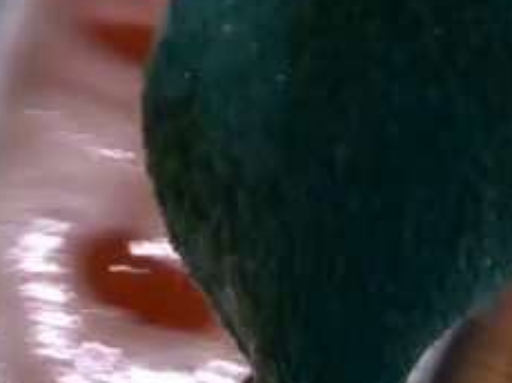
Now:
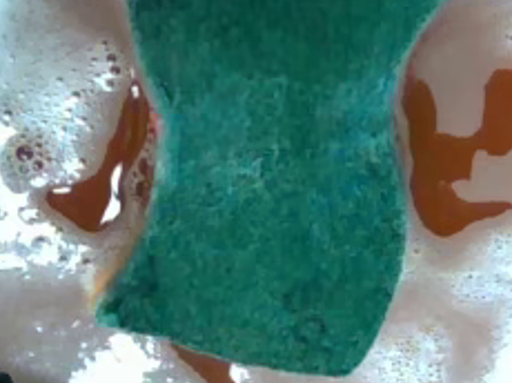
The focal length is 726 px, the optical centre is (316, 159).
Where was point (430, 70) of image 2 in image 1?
hidden
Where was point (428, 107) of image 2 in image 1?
hidden
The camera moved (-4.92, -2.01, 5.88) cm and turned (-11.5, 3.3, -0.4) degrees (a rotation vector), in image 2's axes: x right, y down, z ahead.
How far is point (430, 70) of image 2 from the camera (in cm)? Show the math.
Same point in image 1: hidden, so can't triangulate
Depth ≈ 18.0 cm
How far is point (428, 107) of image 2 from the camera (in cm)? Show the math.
Same point in image 1: hidden, so can't triangulate
Depth ≈ 18.4 cm
